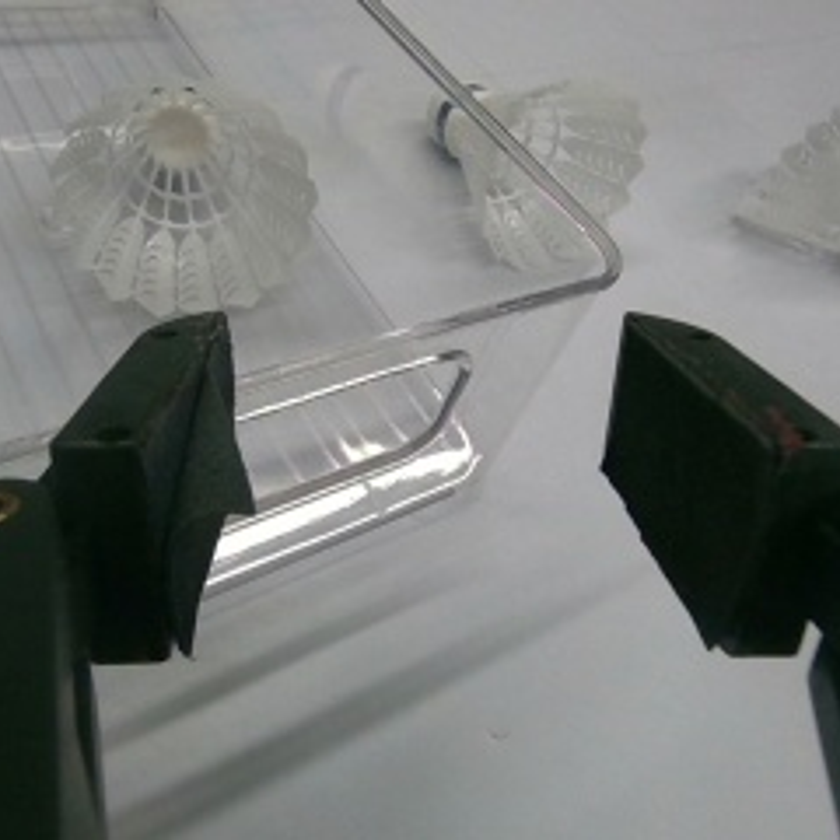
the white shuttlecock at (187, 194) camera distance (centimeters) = 22.6
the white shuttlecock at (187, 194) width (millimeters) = 66
